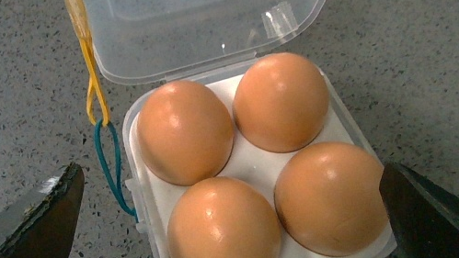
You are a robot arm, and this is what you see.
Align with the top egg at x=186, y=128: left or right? Left.
